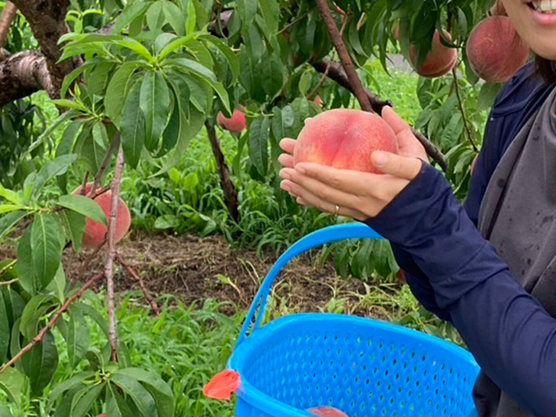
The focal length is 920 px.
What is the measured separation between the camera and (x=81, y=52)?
121 cm

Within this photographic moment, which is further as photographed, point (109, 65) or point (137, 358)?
point (137, 358)

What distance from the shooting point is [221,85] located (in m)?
1.21

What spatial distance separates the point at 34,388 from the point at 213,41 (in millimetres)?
518

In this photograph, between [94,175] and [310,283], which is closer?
[94,175]

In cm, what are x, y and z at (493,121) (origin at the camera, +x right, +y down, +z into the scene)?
(30, -12, 126)

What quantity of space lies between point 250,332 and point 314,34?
27.5 inches

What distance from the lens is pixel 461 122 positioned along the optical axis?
2105 mm

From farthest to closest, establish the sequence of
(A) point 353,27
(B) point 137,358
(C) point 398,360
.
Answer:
(B) point 137,358 → (A) point 353,27 → (C) point 398,360

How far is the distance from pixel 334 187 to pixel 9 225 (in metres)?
0.44

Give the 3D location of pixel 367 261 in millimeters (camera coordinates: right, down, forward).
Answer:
(206, 122, 2107)

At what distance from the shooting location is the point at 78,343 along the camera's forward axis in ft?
4.10

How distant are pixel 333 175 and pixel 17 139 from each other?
7.63ft

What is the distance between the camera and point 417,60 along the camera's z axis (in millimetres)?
1892

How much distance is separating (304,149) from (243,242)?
2573 millimetres

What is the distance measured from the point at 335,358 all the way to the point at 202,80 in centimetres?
64

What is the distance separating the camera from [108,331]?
126 centimetres

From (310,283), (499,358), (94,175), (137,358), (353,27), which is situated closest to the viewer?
(499,358)

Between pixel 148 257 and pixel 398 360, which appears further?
pixel 148 257

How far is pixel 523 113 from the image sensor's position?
47.7 inches

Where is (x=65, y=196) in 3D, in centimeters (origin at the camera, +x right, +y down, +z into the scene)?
(-28, -2, 119)

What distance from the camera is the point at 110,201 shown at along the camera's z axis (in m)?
1.55

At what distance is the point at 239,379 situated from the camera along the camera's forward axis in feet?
3.72
